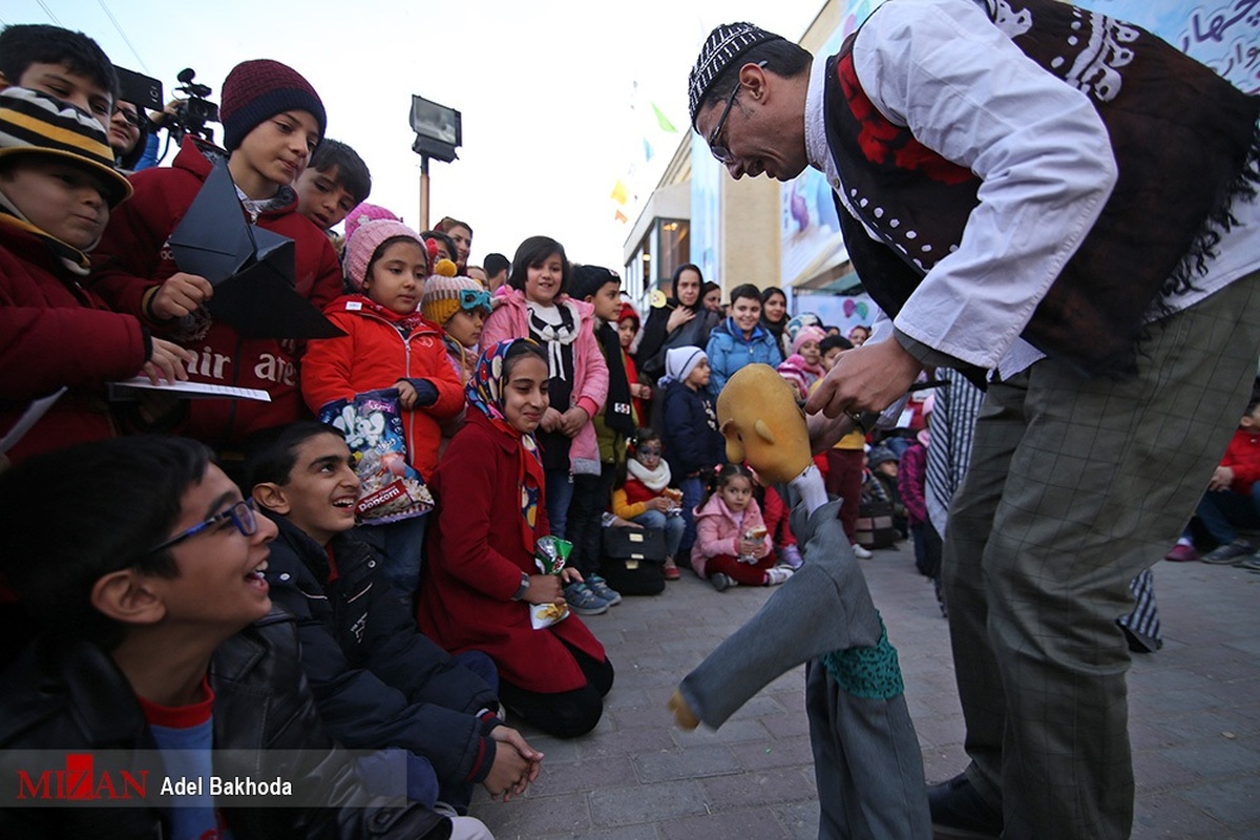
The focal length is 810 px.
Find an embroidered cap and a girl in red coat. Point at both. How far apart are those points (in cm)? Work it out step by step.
Embroidered cap: at (720, 57), depth ~ 123.5 cm
Girl in red coat: at (504, 554), depth ~ 197.5 cm
Gap across the image ~ 99.0 cm
Depth gap = 197.5 - 123.5 = 74.0 cm
Distance = sqrt(gap across the image**2 + depth gap**2) = sqrt(99.0**2 + 74.0**2) = 123.6 cm
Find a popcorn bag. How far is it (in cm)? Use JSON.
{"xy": [379, 456], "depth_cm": 182.4}
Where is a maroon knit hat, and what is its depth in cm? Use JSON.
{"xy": [264, 99], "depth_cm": 171.7}
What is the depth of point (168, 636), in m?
1.003
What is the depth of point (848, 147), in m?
1.095
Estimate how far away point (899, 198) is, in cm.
106.0
